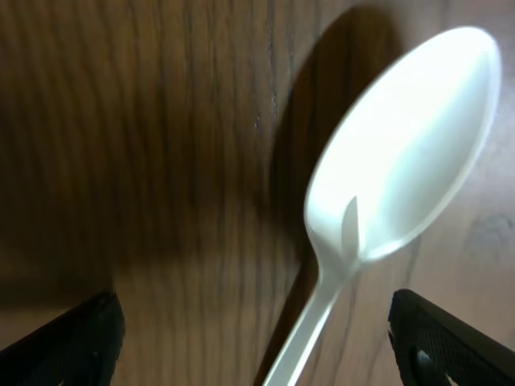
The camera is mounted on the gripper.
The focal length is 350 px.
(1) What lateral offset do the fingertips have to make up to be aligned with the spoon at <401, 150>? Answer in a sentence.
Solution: To be in line with the spoon at <401, 150>, the fingertips should slide 37 millimeters right.
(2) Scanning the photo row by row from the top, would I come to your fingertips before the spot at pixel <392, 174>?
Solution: No.
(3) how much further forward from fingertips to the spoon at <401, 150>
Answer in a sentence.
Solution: The forward distance from the fingertips along the tool axis to the spoon at <401, 150> is 9 millimeters.
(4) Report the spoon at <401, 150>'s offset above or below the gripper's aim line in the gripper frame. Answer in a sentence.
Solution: The up/down offset of the spoon at <401, 150> from the tool axis, in gripper coordinates, is 45 millimeters up.
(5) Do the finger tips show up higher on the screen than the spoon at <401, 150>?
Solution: No.
